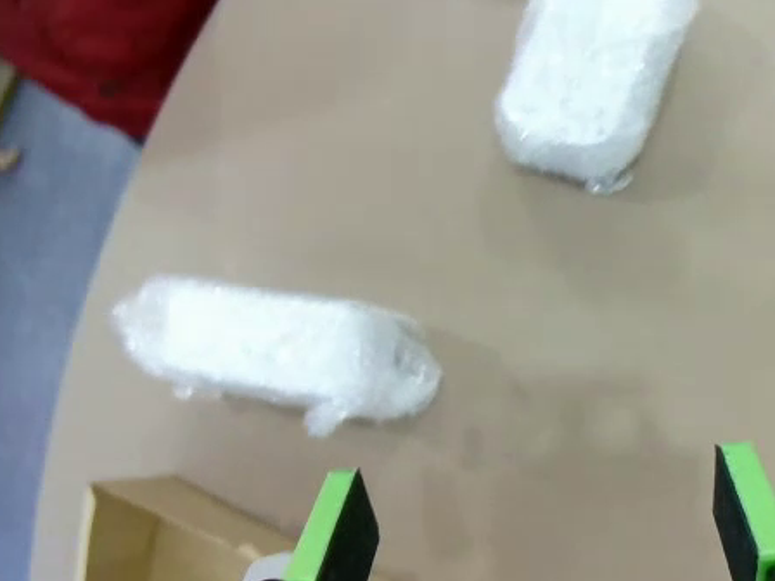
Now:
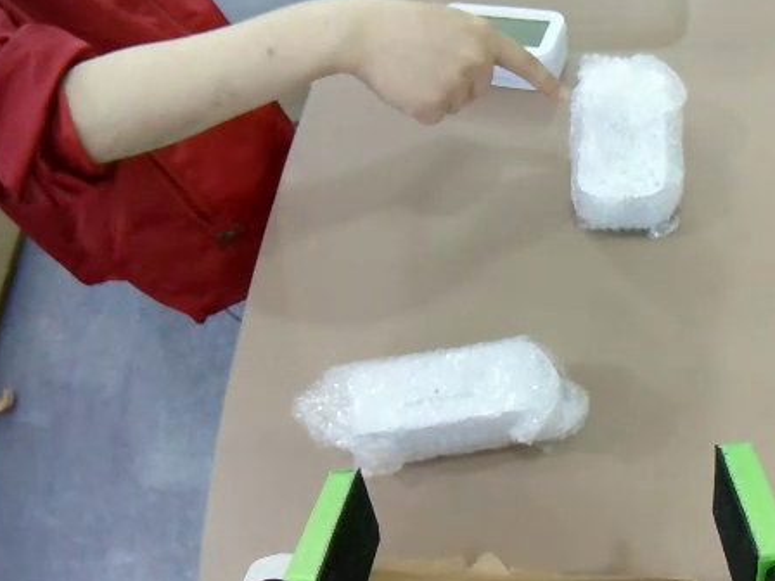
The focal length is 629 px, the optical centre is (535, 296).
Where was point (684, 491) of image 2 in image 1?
[517, 522]
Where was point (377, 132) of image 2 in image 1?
out of view
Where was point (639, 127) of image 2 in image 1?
[606, 45]
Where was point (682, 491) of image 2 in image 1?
[515, 521]
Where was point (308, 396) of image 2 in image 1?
[125, 304]
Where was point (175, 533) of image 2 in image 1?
hidden
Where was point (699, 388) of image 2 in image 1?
[579, 406]
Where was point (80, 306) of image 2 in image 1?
hidden
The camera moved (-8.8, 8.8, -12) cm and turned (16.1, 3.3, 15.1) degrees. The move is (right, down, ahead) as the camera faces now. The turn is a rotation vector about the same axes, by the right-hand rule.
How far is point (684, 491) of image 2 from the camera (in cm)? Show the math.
Same point in image 1: (517, 522)
Lens distortion: too large to triangulate
Depth ≈ 42.7 cm
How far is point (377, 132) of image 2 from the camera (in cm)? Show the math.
Same point in image 1: out of view, so can't triangulate
Depth ≈ 60.1 cm
